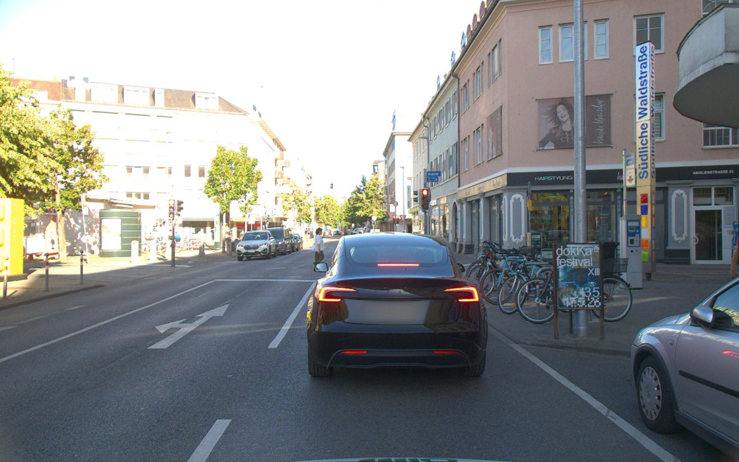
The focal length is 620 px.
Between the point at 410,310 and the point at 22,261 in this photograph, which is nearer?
the point at 410,310

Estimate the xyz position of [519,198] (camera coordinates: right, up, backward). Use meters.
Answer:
(6.31, 1.22, -27.19)

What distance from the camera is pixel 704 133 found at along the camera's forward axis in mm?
25063

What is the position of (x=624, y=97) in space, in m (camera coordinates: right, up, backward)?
(10.40, 5.13, -25.91)

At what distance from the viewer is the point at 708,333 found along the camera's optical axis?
4167 mm

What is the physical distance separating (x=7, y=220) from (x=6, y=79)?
5.46 meters

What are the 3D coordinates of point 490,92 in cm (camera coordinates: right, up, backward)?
(572, 640, -3108)

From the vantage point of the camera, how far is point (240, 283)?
17666 millimetres

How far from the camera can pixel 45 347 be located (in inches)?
333

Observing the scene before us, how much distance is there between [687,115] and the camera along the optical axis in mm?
12897

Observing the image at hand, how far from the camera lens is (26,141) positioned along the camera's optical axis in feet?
68.8

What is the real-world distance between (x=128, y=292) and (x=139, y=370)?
10456 mm

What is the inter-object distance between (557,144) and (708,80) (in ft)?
56.0

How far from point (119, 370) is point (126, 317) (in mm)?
5068

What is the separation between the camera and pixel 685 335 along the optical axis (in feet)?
14.5

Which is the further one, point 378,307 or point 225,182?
point 225,182

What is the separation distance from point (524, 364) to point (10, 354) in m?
6.50

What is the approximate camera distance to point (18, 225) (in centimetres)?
1937

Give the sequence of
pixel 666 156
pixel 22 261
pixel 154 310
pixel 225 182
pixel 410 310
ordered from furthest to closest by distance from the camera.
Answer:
pixel 225 182
pixel 666 156
pixel 22 261
pixel 154 310
pixel 410 310

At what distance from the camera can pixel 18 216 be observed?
765 inches

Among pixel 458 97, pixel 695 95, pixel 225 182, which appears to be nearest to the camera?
pixel 695 95

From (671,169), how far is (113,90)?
71.5 meters

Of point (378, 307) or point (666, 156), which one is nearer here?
point (378, 307)
